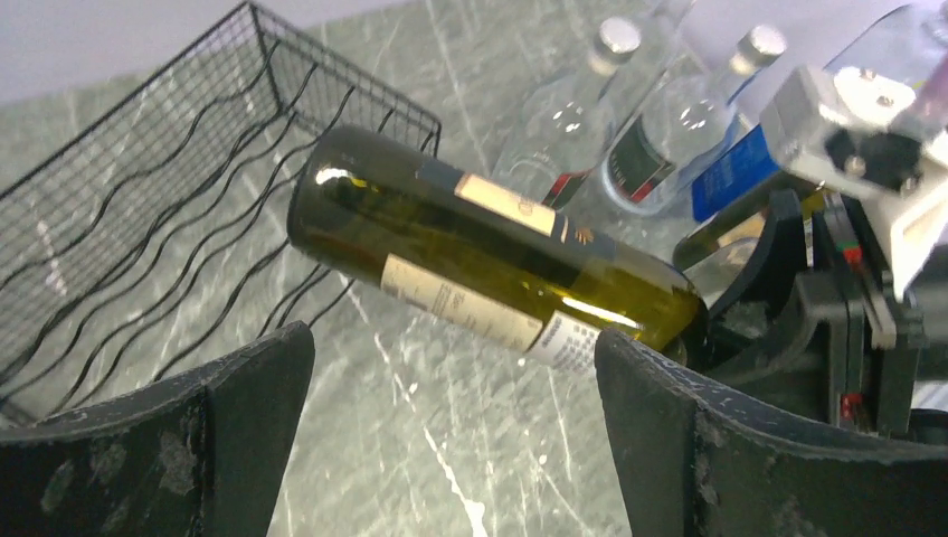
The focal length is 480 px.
[request] If the photo were read like a map with north at the top, which of the bottle at x=472, y=252 or the silver cap at x=761, y=45 would be further north?
[reply] the silver cap
[request] After rotating the image 180 degrees, would the silver cap at x=761, y=45 be shown higher than the bottle at x=472, y=252?
[reply] no
[request] Which way, left or right, should you tell someone standing in front of the camera and facing it to turn so the silver cap at x=761, y=45 is straight ahead?
[reply] left
[request] Of the statements the bottle at x=472, y=252 is nearer or the silver cap at x=761, y=45 is nearer, regarding closeness to the lens, which one holds?
[reply] the bottle is nearer
[request] To shift a zoomed-in viewing window from the silver cap at x=761, y=45 over to the bottle at x=472, y=252, would the window move left or right?
[reply] left
[request] If a slot were cut just big enough for the silver cap at x=761, y=45 to pass through lying flat, could the bottle at x=472, y=252 also pass through it?
[reply] no
